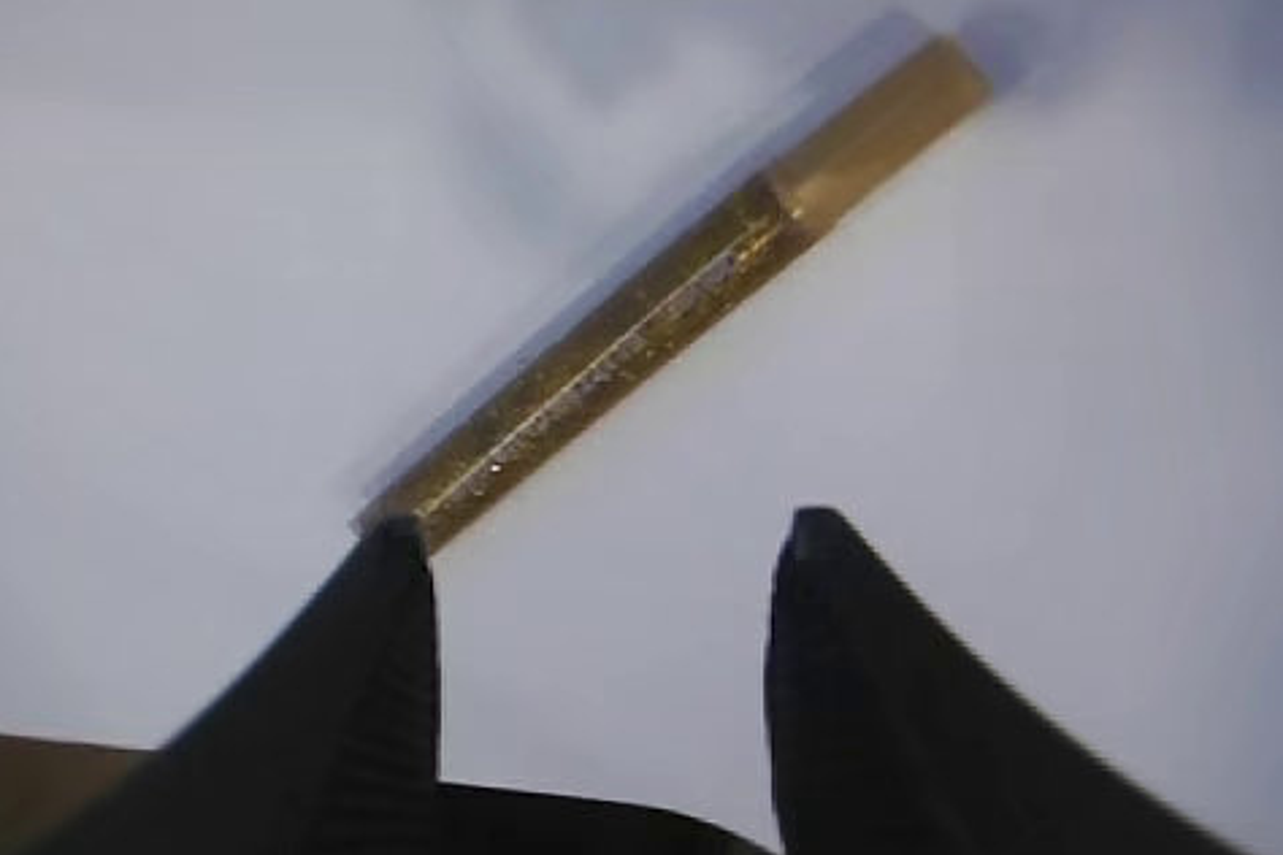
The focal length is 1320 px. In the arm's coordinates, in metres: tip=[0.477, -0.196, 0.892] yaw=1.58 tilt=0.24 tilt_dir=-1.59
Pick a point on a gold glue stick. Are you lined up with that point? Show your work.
Gold glue stick: at (672, 298)
Where the gripper would land: (730, 192)
Offset right in the picture: about -0.007 m
Offset up in the picture: about -0.016 m
Picture right, in the arm's axes = (cos(yaw), sin(yaw)) = (cos(1.58), sin(1.58)) = (-0.009, 1.000)
Picture up, in the arm's axes = (-sin(yaw), cos(yaw)) = (-1.000, -0.009)
Move = offset right * picture right + offset up * picture up = -0.007 * (-0.009, 1.000) + (-0.016) * (-1.000, -0.009) = (0.016, -0.007) m
Target = tip + move = (0.477, -0.196) + (0.016, -0.007) = (0.493, -0.203) m
Length of the move = sqrt(0.016^2 + (-0.007)^2) = 0.017 m
Lined up (within 0.02 m)? 0.017 < 0.02, so yes
